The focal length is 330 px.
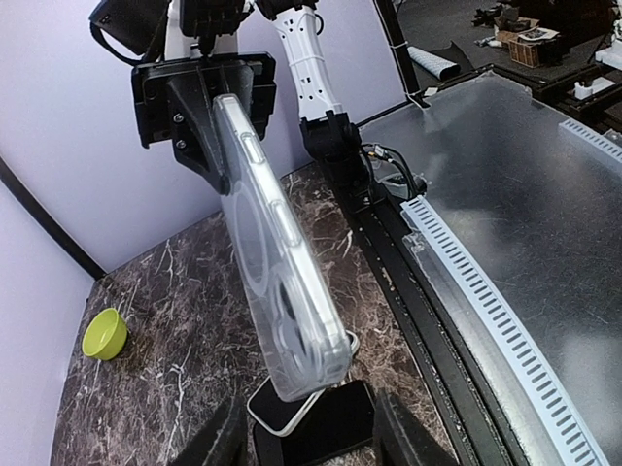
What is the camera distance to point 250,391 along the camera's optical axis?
0.400m

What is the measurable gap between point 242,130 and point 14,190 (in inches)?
35.90

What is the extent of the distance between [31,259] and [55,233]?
12.4 cm

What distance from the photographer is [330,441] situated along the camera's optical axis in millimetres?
302

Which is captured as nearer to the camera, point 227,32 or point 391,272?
point 227,32

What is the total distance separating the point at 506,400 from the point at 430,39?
13.499ft

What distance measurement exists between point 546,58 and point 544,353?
9.872 feet

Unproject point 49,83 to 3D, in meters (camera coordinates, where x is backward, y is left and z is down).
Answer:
(-0.559, 0.585, -0.347)

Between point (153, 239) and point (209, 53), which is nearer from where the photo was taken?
point (209, 53)

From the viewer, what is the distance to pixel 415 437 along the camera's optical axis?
0.211ft

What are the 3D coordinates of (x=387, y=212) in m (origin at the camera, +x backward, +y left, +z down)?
(-0.525, -0.136, -0.036)

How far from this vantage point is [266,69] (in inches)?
8.55

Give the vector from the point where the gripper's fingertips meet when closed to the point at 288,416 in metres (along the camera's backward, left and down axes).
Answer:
(-0.240, 0.019, 0.148)

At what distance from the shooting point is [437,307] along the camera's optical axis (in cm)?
37.3

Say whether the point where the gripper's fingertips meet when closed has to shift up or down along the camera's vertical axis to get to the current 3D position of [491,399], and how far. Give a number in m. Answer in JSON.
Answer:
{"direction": "down", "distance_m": 0.112}

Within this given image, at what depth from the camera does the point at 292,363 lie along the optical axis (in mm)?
126

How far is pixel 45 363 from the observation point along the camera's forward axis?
572 mm

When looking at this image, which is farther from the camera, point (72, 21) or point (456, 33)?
point (456, 33)

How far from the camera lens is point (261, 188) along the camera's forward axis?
5.02 inches

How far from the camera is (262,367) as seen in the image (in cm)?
42.0

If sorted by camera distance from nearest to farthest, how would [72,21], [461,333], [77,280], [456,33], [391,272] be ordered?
[461,333], [391,272], [72,21], [77,280], [456,33]

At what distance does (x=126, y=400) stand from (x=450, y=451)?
0.498m

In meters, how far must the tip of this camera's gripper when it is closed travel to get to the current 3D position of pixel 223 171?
0.119

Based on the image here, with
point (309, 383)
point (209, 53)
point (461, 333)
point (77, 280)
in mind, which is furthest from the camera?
point (77, 280)

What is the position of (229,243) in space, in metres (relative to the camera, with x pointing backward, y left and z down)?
(-0.655, 0.146, 0.018)

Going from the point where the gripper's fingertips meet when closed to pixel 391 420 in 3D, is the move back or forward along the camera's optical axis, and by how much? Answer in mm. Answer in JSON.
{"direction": "back", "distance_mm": 18}

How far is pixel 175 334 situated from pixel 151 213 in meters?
0.414
